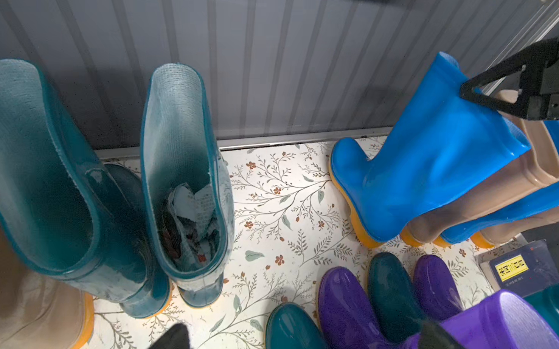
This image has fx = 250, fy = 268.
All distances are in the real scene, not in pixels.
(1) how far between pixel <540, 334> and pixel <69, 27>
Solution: 56.7 cm
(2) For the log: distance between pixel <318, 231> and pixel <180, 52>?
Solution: 36.0 cm
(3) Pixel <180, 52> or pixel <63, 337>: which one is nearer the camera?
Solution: Pixel <63, 337>
